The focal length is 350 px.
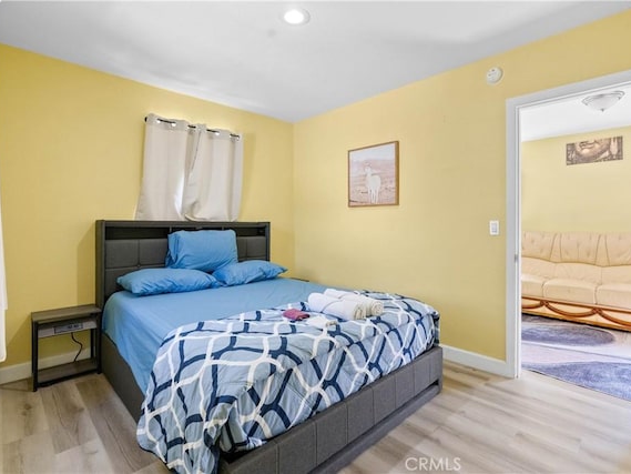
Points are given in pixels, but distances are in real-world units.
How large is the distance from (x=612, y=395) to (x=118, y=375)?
134 inches

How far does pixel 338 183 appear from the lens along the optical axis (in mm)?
3933

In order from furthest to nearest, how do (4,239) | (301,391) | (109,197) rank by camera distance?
(109,197)
(4,239)
(301,391)

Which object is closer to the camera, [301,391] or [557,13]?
[301,391]

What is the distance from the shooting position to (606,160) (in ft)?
14.6

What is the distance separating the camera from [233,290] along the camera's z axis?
116 inches

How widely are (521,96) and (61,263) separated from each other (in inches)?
152

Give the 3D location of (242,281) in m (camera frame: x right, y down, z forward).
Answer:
(-0.68, 0.41, 3.24)

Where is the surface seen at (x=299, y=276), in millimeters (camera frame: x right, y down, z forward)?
(-195, 514, 4463)

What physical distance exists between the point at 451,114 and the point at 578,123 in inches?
103

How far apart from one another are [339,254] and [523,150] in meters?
3.58

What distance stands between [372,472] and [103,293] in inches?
97.9

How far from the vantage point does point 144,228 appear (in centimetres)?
326

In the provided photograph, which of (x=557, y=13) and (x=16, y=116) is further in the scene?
(x=16, y=116)

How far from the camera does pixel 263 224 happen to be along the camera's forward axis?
405 centimetres

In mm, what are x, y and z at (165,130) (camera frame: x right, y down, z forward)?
(-1422, -1014, 3346)

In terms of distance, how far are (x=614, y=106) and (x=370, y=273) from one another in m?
3.26

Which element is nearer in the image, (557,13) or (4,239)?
(557,13)

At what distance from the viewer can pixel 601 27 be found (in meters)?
2.20

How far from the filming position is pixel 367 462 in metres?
1.74

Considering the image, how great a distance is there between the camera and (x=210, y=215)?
12.0ft

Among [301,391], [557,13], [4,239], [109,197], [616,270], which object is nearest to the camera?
[301,391]

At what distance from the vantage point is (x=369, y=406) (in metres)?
1.83
